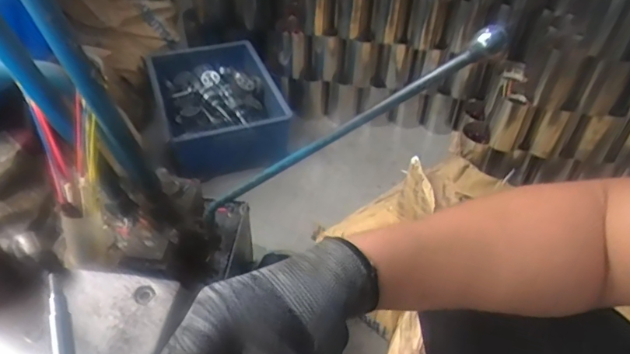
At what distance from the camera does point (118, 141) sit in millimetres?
560

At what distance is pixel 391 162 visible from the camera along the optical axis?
130.8cm

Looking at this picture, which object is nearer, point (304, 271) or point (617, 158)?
point (304, 271)

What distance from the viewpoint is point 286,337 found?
0.30 metres

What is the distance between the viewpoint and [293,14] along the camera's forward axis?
1.26 m

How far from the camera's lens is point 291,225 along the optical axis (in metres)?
1.08

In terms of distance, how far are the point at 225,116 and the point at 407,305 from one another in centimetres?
95.6

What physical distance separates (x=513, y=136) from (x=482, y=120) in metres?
0.10

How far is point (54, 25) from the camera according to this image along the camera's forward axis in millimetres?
458

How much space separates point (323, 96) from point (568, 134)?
1.996ft

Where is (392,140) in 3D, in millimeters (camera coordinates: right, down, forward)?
(216, -101, 1396)

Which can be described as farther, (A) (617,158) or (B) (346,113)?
(B) (346,113)

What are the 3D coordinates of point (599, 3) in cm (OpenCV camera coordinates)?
(56.1, -34.3, 98.5)

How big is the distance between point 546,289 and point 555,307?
0.03 metres

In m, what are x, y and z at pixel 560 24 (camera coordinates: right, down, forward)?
(0.529, -0.329, 1.075)

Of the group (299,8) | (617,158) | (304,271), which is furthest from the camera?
(299,8)

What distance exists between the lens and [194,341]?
0.29 metres

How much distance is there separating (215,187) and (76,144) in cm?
64.5

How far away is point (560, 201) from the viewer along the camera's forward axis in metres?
0.40

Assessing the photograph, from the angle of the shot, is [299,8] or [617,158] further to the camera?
[299,8]

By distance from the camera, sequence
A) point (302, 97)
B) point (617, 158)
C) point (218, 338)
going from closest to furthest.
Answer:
point (218, 338), point (617, 158), point (302, 97)

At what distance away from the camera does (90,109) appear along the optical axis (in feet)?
1.75

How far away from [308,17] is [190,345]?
1052 mm
